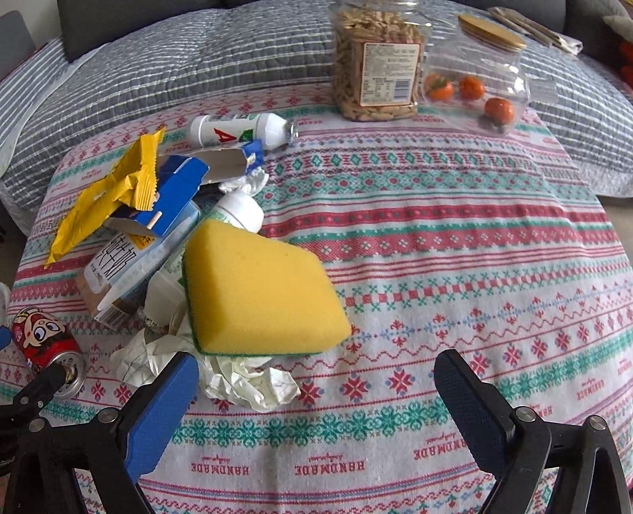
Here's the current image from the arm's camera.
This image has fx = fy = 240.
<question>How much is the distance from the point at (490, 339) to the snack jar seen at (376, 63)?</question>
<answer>about 281 millimetres</answer>
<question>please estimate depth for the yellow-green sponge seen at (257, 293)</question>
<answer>about 139 millimetres</answer>
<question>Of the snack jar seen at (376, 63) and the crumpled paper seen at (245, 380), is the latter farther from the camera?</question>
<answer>no</answer>
